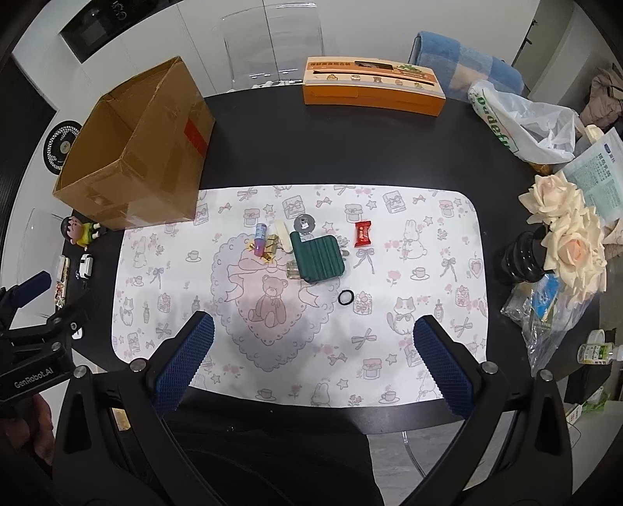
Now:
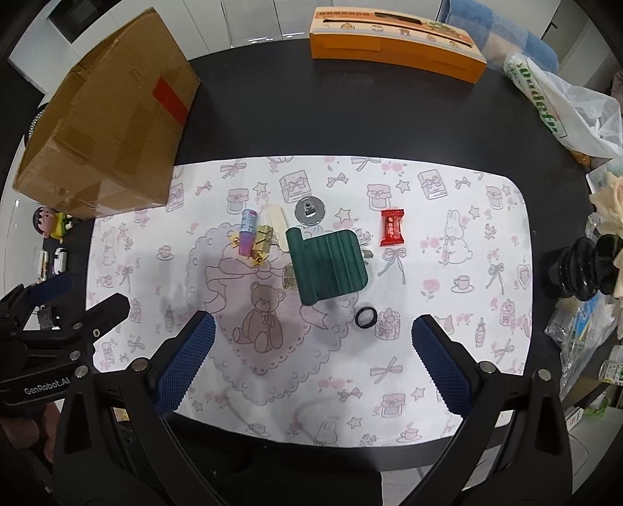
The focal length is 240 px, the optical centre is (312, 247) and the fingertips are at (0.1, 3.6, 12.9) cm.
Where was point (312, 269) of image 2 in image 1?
[306, 263]
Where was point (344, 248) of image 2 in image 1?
[328, 249]
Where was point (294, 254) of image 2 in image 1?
[295, 251]
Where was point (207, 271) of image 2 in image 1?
[229, 269]
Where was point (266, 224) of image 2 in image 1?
[273, 233]
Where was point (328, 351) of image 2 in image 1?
[319, 323]
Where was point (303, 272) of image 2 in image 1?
[300, 265]
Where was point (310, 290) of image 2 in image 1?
[305, 278]
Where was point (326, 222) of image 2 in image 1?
[315, 232]
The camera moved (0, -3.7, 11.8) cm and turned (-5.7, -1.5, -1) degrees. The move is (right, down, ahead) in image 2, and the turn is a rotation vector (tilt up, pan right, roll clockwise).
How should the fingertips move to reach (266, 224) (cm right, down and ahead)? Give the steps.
Match in image 1: (273, 233)
Lens distortion: too large to triangulate
Depth ≈ 30.0 cm
Right of the camera ≈ -6.0 cm
Down from the camera ≈ -3.0 cm
Offset = (right, down, depth) − fingertips = (-6.0, -3.0, 30.0) − (0.1, 3.6, 12.9) = (-6.1, -6.6, 17.1) cm
Is that point where the fingertips would close? no
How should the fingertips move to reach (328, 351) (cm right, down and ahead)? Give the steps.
Match in image 1: (319, 323)
Lens distortion: too large to triangulate
Depth ≈ 26.5 cm
Right of the camera ≈ 1.8 cm
Down from the camera ≈ 12.3 cm
Offset = (right, down, depth) − fingertips = (1.8, 12.3, 26.5) − (0.1, 3.6, 12.9) = (1.7, 8.7, 13.6) cm
Is that point where the fingertips would close? no
